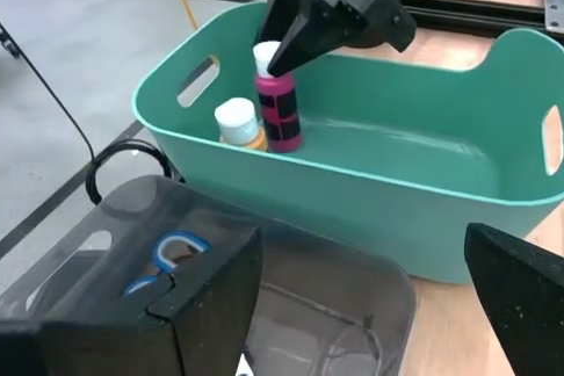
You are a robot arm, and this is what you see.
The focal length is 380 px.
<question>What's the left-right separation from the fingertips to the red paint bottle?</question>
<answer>Just about 5.4 centimeters to the left.</answer>
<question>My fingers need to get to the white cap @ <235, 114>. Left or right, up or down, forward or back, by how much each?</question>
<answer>Roughly 7.3 centimeters to the left, 0.4 centimeters up and 15.8 centimeters forward.</answer>
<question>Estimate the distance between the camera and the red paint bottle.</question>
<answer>Depth: 31.7 centimeters.</answer>
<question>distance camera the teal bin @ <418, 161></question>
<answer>Maybe 35.5 centimeters.</answer>
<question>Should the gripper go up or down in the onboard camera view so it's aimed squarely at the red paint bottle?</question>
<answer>In the picture, up.</answer>
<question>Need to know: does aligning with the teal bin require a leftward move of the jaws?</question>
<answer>No</answer>
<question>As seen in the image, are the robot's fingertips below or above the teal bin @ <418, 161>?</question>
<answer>The robot's fingertips appear below the teal bin @ <418, 161> in the image.</answer>
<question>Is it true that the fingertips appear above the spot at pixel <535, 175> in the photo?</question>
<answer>No.</answer>
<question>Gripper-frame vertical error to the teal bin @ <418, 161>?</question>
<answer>The up/down offset of the teal bin @ <418, 161> from the tool axis, in the end effector's frame, is 5.8 centimeters down.</answer>
